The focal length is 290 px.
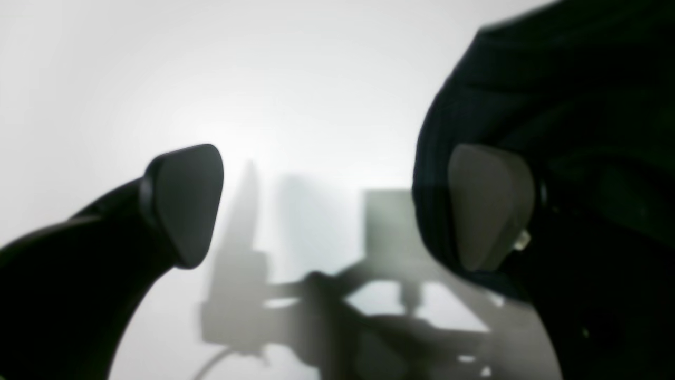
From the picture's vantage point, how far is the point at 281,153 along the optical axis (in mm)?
152

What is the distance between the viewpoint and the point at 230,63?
154 mm

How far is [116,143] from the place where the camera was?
15.9 centimetres

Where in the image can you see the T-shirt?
[580, 106]

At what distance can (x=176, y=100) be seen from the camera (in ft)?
0.517

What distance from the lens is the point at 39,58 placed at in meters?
0.161

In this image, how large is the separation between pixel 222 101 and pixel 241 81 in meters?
0.015

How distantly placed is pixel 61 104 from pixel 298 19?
0.144m

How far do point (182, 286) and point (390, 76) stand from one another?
0.154m

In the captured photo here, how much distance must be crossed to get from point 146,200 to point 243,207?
9.4cm

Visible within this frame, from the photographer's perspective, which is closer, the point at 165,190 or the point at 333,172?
the point at 165,190

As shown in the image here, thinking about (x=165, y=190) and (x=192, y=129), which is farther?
(x=192, y=129)

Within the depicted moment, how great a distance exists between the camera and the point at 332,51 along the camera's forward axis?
0.147m

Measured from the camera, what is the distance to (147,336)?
0.154 meters

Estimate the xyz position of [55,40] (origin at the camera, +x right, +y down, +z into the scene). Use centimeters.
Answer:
(-16.5, -8.8, 16.0)

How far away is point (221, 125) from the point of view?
0.156 m

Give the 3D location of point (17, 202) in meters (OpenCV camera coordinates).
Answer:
(-0.189, 0.006, 0.162)
